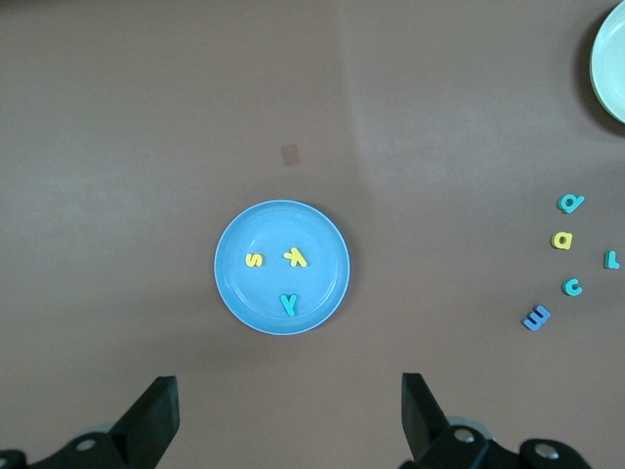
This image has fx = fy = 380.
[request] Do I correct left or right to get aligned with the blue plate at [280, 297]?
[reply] Left.
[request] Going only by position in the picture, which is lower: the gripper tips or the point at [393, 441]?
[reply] The point at [393, 441].
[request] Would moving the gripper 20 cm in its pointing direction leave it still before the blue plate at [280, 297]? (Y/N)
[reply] Y.
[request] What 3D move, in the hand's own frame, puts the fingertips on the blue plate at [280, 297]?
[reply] Left 4.3 cm / down 6.1 cm / forward 40.0 cm.
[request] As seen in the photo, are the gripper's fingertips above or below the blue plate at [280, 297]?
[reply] Below.
